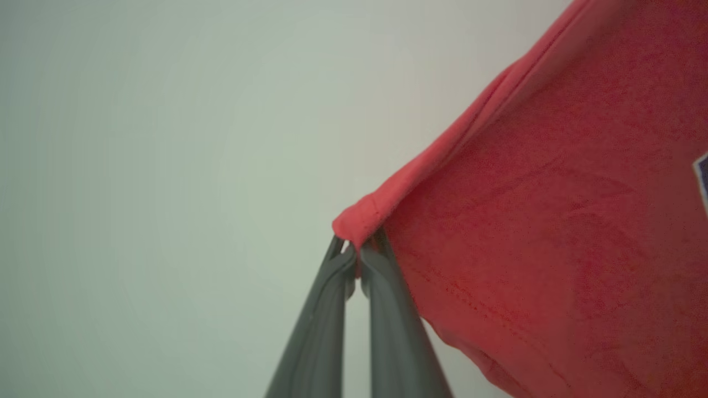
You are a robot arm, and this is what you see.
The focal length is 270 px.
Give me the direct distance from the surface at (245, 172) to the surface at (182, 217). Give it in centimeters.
roughly 10.2 cm
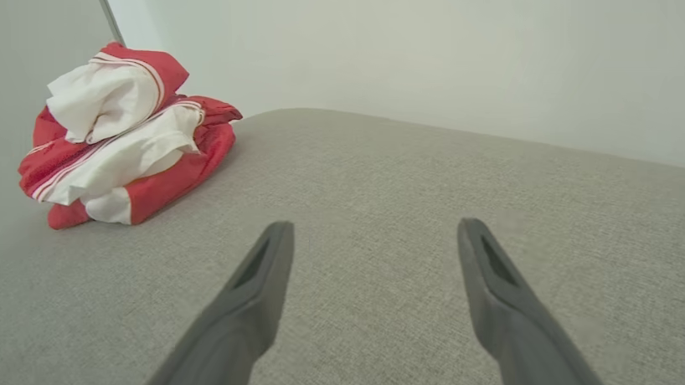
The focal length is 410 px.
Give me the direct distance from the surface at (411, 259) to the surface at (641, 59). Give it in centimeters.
roughly 37.9 cm
